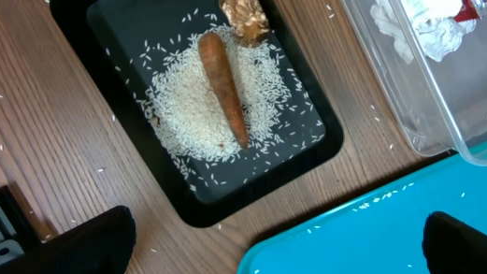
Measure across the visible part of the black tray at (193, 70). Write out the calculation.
Real size ≈ 19.9 cm
Endpoints: (116, 115), (282, 21)
Size in the image = √((282 - 116)² + (115 - 21)²) = 191 px
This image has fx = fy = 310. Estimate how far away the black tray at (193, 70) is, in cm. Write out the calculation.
Depth = focal length · real size / size in the image = 310 · 19.9 / 191 = 32.3 cm
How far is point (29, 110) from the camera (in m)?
0.32
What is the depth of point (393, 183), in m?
0.35
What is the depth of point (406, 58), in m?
0.33
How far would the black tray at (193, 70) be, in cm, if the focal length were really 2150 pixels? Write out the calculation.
Depth = focal length · real size / size in the image = 2150 · 19.9 / 191 = 224.0 cm
